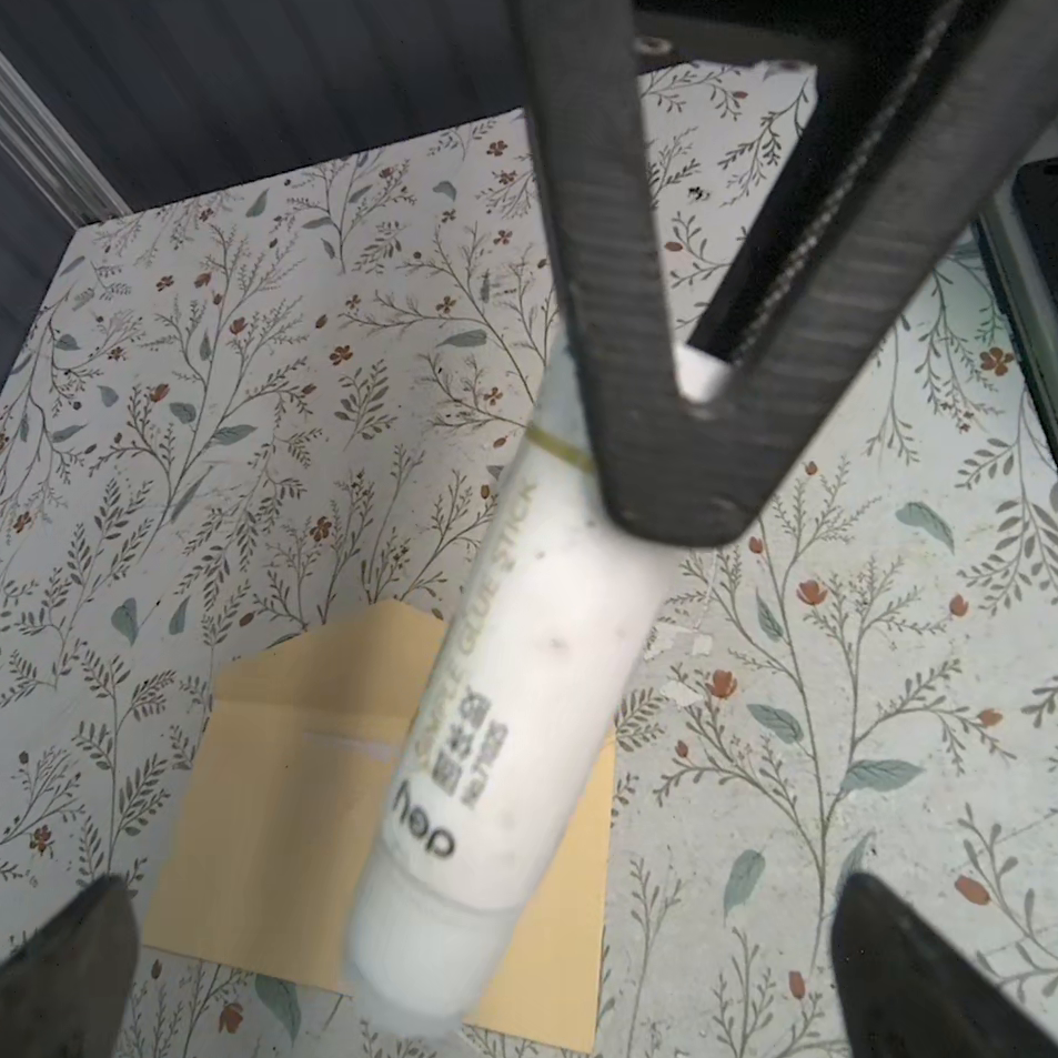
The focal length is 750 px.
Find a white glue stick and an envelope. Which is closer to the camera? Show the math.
White glue stick: pixel (572, 585), depth ≈ 8.9 cm
Envelope: pixel (313, 705), depth ≈ 38.2 cm
Compare the depths: 8.9 < 38.2
Closer to the camera: white glue stick
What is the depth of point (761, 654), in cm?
33.3
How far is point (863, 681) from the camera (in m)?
0.32
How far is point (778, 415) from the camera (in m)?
0.08
